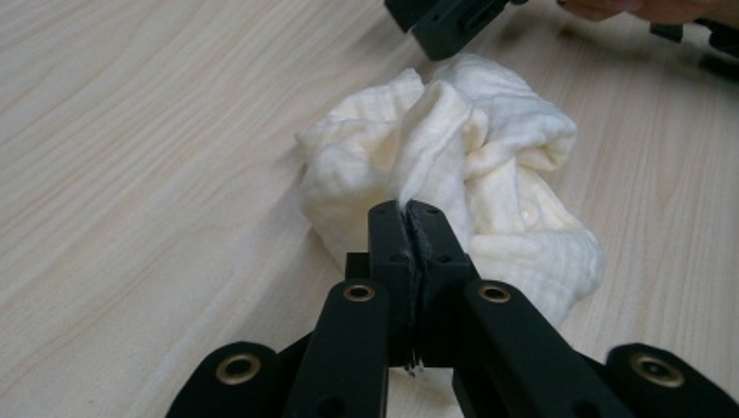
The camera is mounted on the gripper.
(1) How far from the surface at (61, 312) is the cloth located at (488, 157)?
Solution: Around 16.3 cm.
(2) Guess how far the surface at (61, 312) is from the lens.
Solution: Around 13.7 cm.
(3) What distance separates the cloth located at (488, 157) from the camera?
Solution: Around 12.7 cm.
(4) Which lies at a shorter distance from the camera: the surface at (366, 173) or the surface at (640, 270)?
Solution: The surface at (366, 173).
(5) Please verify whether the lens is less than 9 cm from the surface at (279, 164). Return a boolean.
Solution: False
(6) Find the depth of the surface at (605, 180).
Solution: Around 20.3 cm.
